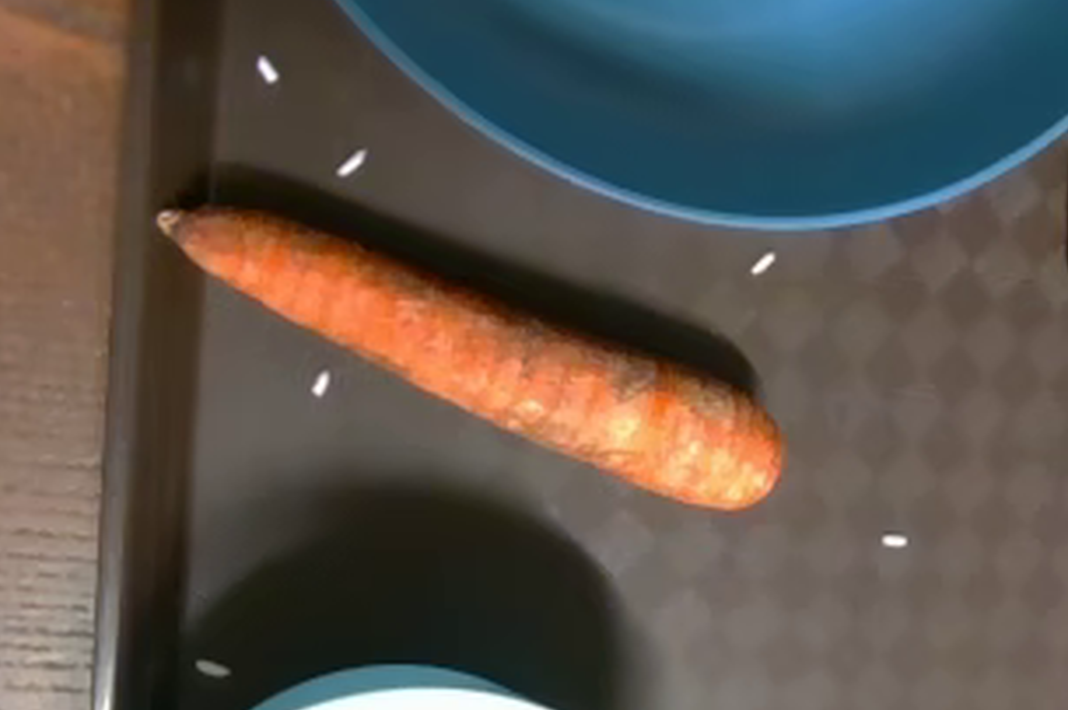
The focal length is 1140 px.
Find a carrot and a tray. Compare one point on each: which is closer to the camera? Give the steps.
Carrot: pixel (572, 389), depth ≈ 22.2 cm
Tray: pixel (999, 666), depth ≈ 29.0 cm
Comparison: 22.2 < 29.0
Closer: carrot
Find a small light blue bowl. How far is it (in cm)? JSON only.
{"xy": [775, 22], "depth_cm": 24.4}
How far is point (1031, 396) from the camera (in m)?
0.280
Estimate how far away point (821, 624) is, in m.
0.273
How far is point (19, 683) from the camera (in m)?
0.226
